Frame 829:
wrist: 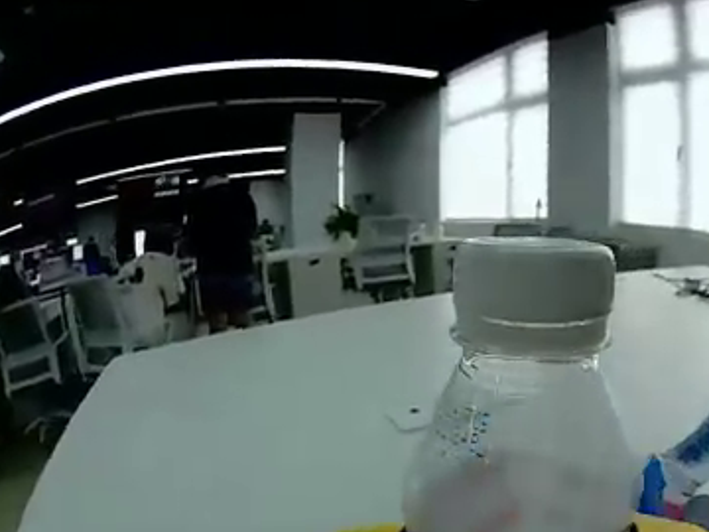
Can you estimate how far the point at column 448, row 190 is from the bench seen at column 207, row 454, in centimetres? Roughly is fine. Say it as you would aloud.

Four hundred forty-seven centimetres.

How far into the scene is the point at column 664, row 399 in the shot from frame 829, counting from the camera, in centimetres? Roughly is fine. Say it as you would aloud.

Thirty-five centimetres.

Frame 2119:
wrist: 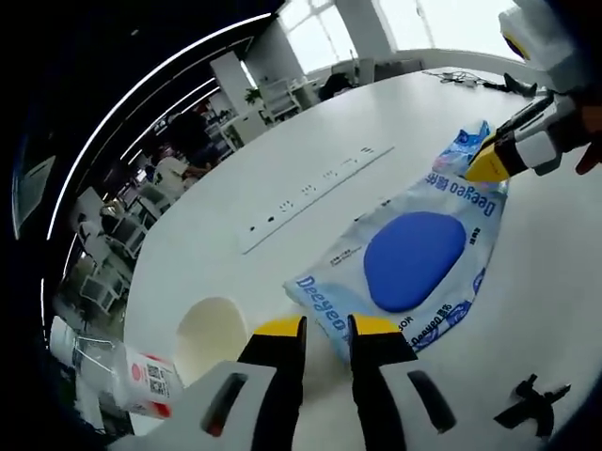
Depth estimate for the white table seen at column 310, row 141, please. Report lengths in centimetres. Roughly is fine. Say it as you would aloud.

Forty-four centimetres.

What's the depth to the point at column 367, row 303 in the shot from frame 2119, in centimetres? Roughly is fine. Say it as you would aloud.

Fifteen centimetres.

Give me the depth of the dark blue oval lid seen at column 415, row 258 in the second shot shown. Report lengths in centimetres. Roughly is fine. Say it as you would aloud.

Fifteen centimetres.

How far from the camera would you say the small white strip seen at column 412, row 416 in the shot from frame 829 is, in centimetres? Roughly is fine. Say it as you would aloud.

Forty-two centimetres.

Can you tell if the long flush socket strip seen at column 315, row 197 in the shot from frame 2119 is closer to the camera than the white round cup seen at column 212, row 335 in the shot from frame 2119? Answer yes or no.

No.

